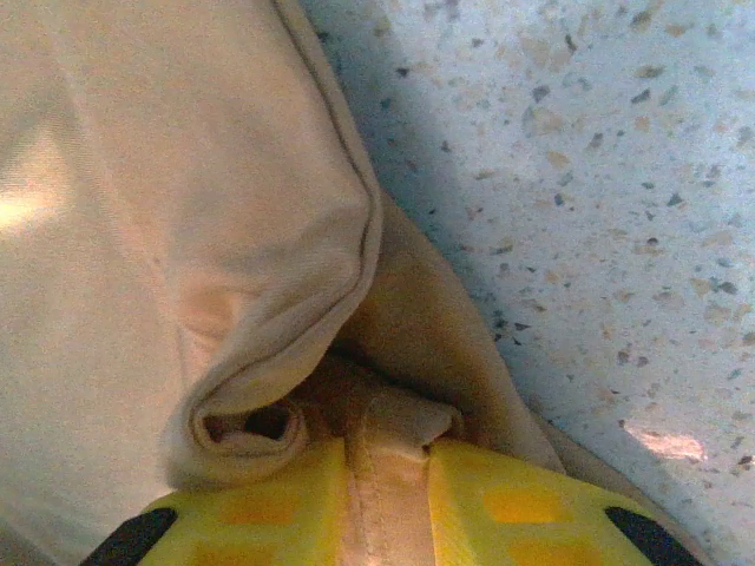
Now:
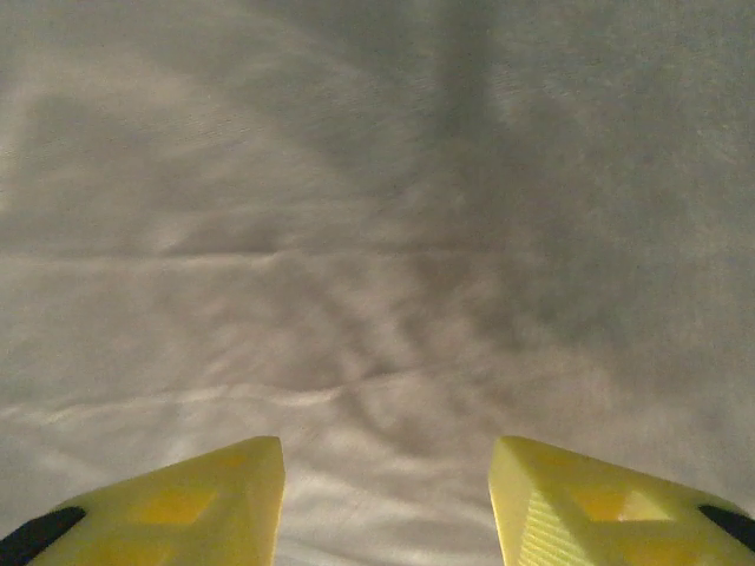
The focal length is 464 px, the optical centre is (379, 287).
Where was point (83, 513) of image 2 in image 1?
on the gripper
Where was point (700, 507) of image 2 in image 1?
on the gripper
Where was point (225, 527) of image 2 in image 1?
on the gripper
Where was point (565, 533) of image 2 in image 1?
on the gripper
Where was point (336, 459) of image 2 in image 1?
out of view
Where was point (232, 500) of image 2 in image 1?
on the gripper
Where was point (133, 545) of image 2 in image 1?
on the gripper
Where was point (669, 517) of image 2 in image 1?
on the gripper
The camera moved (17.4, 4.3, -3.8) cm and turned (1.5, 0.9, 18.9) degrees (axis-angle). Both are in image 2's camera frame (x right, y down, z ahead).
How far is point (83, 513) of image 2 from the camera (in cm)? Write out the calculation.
Same point in image 1: it moves with the camera, so can't triangulate
Depth ≈ 6.2 cm
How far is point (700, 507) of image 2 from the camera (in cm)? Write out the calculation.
Same point in image 1: it moves with the camera, so can't triangulate
Depth ≈ 6.2 cm
